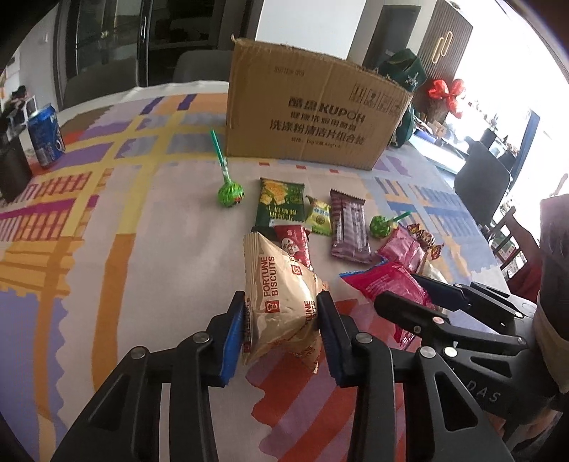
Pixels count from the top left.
The depth of the spot at pixel x=448, y=153 is 2.045 m.
The estimated depth of the spot at pixel x=190, y=142 from the camera is 0.279 m.
Seen from the camera, the spot at pixel x=300, y=61 lies at a depth of 0.170 m.
The camera sees the spot at pixel x=322, y=336 at a depth of 0.098 m.
The spot at pixel x=171, y=86 is at a depth of 0.471 m.
Straight-line distance, the spot at pixel x=448, y=153 to the spot at pixel x=186, y=81: 2.958 m.
The spot at pixel x=403, y=309 appears at a camera distance of 0.115 m.
In this image, the depth of the spot at pixel x=186, y=81 is roughly 0.509 m.
